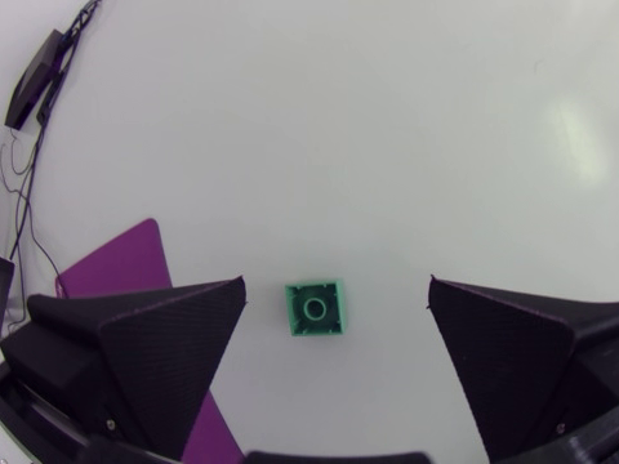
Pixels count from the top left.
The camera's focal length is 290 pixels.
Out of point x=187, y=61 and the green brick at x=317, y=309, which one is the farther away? point x=187, y=61
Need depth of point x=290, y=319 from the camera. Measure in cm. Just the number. 16.8
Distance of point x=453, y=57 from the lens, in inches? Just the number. 6.7
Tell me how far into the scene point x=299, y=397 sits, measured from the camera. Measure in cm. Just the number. 18.9
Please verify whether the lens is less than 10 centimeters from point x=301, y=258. No
